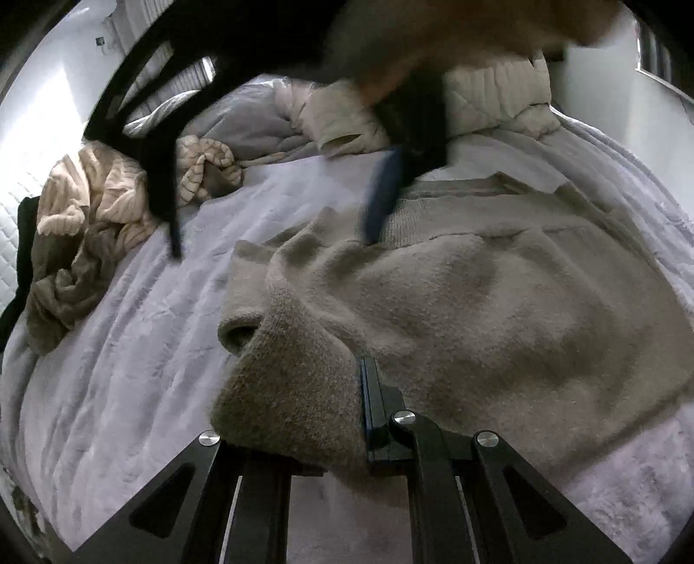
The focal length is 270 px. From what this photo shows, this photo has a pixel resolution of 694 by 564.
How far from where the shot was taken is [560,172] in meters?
0.271

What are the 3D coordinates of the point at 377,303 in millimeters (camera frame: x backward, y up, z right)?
(-185, -7, 21)

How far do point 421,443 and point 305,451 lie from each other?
0.112ft

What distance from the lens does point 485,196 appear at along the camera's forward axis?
0.244 metres

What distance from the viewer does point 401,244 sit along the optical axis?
0.221 m

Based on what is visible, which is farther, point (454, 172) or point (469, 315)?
point (454, 172)

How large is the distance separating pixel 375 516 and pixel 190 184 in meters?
0.520

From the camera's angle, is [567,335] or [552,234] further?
[552,234]

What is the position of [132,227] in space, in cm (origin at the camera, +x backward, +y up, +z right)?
(-39.2, 13.2, -43.3)

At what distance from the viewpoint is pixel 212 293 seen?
10.33 inches

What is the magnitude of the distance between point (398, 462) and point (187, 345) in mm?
237

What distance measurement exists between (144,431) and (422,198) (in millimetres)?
364

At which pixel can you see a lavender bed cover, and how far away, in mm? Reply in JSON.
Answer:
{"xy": [130, 347], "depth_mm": 242}

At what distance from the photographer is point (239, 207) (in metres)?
0.355

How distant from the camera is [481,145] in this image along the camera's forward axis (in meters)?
0.331

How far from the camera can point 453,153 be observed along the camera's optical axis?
32.7 cm

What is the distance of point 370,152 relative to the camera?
0.367 metres

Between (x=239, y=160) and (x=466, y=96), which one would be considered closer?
(x=466, y=96)
